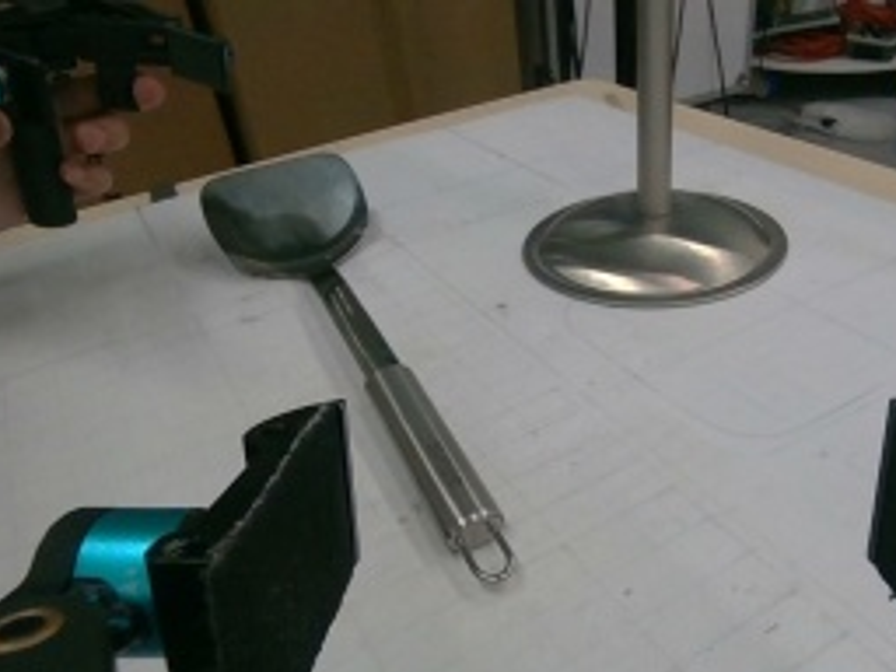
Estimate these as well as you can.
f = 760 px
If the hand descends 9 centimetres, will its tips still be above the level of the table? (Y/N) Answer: Y.
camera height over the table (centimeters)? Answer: 19.2 centimetres.
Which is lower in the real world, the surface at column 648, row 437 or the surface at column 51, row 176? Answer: The surface at column 648, row 437.
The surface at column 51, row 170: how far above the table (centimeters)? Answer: 8.0 centimetres.
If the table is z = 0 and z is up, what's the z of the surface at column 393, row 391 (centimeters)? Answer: 1.6 centimetres.
